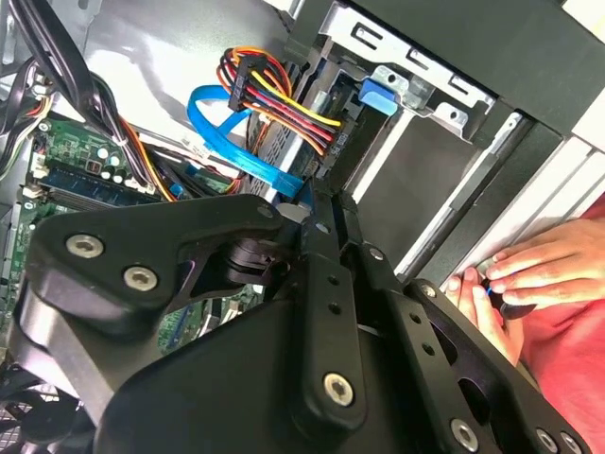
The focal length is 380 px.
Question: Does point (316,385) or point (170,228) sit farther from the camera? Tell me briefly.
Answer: Farther: point (170,228)

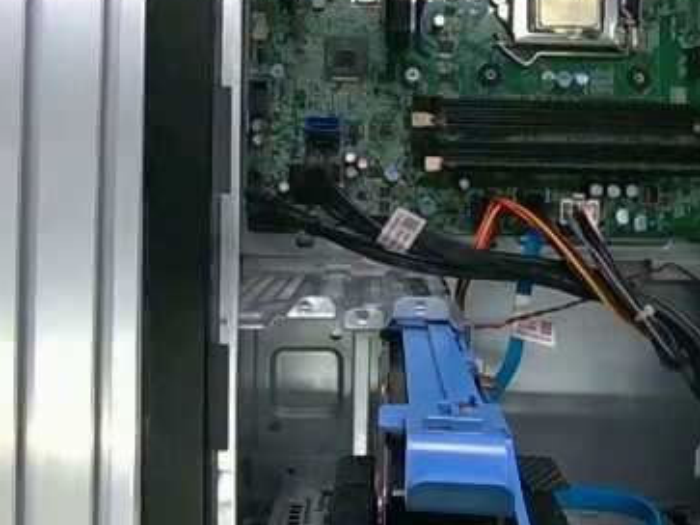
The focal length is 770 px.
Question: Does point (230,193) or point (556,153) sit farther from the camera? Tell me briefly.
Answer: Farther: point (556,153)

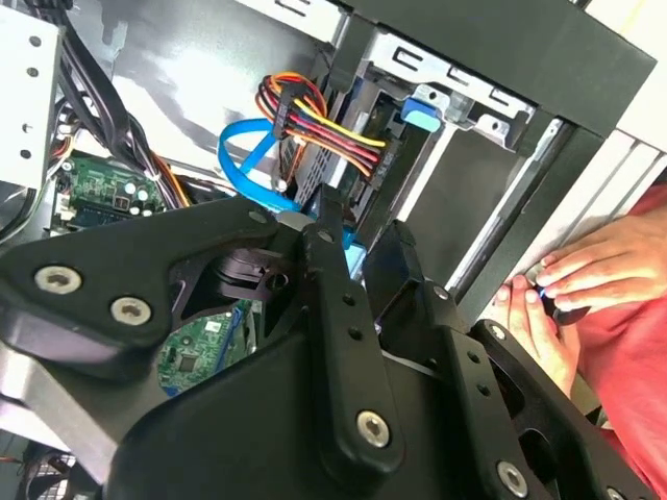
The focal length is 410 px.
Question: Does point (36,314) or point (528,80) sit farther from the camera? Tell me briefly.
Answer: Farther: point (528,80)

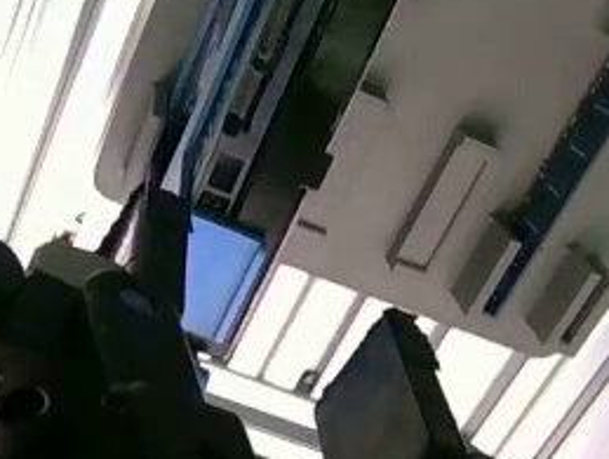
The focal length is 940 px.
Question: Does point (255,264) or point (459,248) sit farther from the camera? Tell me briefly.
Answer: Farther: point (459,248)

